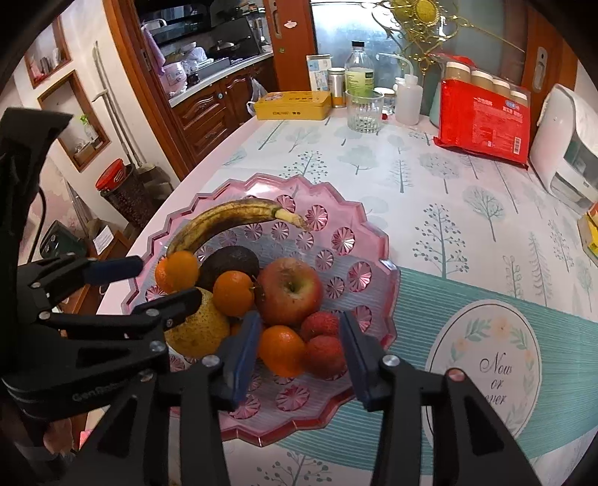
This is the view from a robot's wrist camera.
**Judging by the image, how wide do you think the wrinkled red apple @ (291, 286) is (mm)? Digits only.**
52

